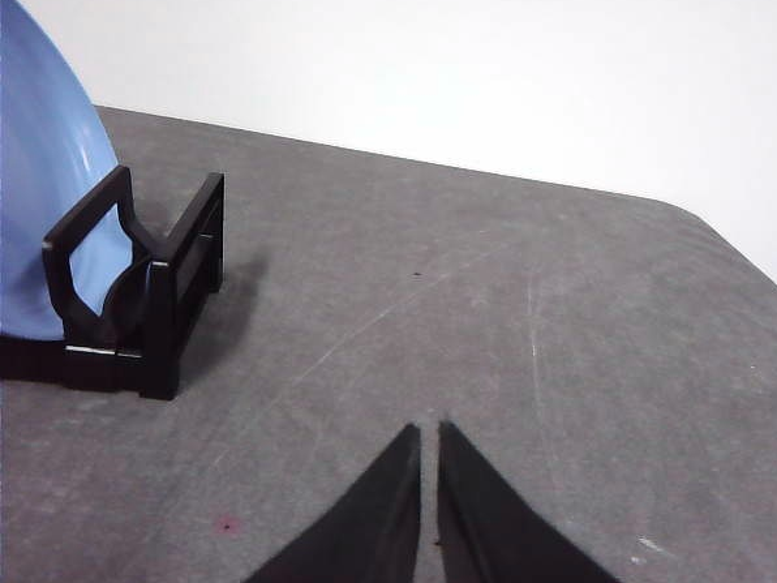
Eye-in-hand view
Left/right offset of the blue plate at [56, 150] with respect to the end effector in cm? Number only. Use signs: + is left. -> +22.0
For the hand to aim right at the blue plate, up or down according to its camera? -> up
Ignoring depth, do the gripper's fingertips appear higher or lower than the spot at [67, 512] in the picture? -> higher
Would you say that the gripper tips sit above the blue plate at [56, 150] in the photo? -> no
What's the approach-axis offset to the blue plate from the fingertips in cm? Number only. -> 25.5
